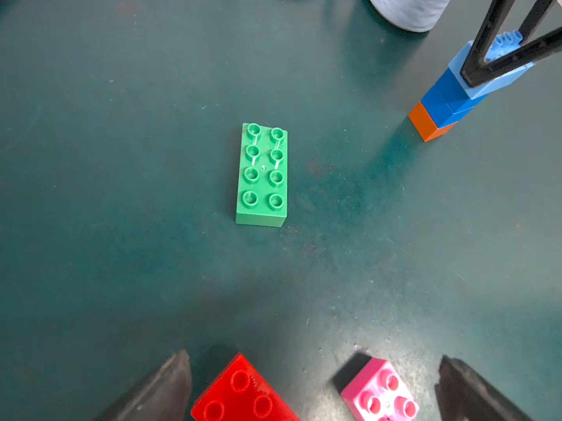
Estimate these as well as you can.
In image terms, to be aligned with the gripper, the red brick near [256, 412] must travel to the right.
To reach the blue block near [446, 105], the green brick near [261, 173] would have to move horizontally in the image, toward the right.
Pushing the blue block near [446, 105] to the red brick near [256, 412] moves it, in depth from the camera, closer
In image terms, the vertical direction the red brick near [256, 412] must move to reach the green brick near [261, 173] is up.
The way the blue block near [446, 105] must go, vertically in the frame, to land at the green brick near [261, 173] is down.
